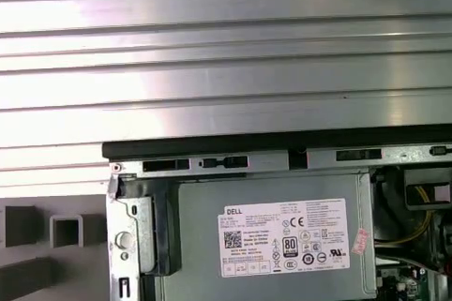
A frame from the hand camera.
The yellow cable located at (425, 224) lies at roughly 31.3 centimetres from the camera.
